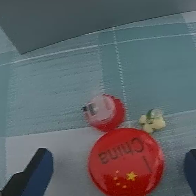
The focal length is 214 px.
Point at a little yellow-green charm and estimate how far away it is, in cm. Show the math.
Location: (152, 121)
Edges: (140, 127), (163, 116)
Apparent span = sqrt((163 - 140)^2 + (127 - 116)^2) = 25 px
Physical span: about 1.5 cm
Depth = focal length * physical span / apparent span = 214 * 1.5 / 25 = 12.8 cm
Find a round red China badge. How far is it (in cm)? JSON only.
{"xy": [126, 164], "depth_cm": 11.4}
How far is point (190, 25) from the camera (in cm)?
15.6
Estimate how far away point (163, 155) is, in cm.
11.6
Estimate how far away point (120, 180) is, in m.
0.110
